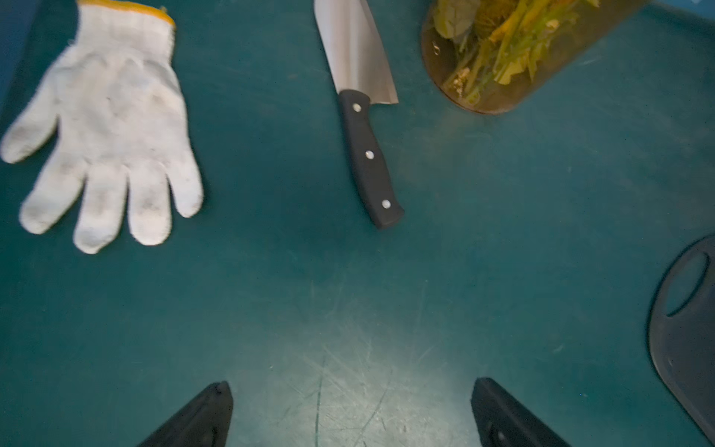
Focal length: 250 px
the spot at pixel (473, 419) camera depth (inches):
9
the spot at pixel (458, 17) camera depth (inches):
9
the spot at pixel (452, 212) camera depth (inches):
10
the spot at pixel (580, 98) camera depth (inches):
12
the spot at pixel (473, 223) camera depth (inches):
10
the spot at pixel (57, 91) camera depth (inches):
9
